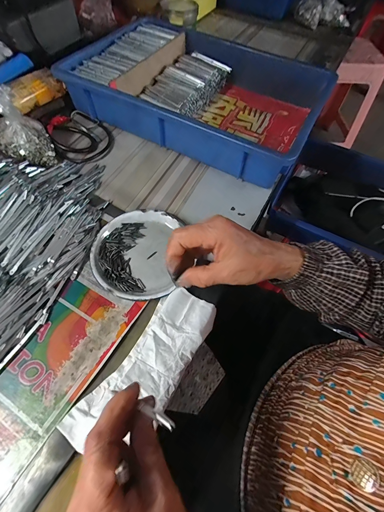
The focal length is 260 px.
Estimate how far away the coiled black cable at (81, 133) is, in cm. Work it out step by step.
Edges: (49, 136), (113, 136)
Real size ≈ 11.6 cm
Size in pixels = 113 − 49 = 64 px
Depth = focal length × real size ÷ size in pixels = 260 × 11.6 ÷ 64 = 47.1 cm
